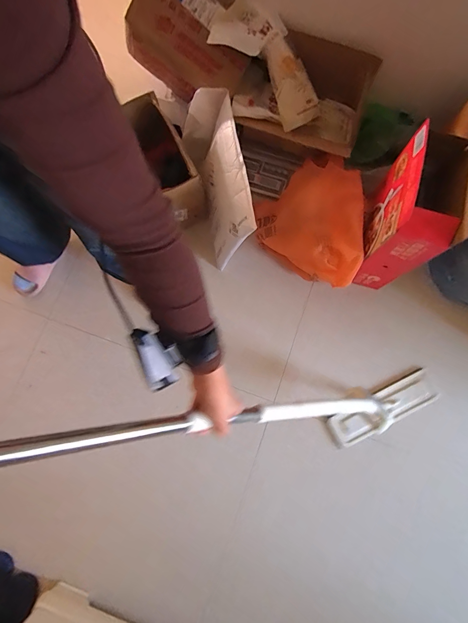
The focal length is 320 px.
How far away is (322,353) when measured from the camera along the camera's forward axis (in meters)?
1.041

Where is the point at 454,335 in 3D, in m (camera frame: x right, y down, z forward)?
(0.691, 0.076, 1.019)

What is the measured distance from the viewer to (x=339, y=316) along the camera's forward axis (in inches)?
42.03

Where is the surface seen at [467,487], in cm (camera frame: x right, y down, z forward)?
(64.5, 48.6, 89.7)

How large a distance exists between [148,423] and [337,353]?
2.582ft

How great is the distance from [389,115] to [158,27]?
0.727 meters

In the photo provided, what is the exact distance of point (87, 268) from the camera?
1.102 metres

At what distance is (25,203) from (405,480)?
1.231 m

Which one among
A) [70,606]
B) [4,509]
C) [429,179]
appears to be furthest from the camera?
[4,509]

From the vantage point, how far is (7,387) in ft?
3.327

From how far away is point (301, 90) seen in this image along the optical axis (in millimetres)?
886

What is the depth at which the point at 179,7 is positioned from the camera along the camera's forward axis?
2.720 feet

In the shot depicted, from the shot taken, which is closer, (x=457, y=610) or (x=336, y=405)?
(x=336, y=405)

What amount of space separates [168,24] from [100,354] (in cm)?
93.7

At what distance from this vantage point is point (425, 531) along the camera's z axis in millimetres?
904

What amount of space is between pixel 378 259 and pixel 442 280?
28.9 centimetres

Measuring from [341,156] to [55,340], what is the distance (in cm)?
105.1

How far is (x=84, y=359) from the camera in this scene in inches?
41.16

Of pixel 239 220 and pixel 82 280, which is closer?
pixel 239 220

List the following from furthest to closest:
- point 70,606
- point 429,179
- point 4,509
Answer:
point 4,509 > point 70,606 > point 429,179

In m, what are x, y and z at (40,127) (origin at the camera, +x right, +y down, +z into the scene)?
(-0.112, -0.107, 0.188)

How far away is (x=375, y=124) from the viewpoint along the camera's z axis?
108.9cm

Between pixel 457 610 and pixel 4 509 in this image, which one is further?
pixel 4 509
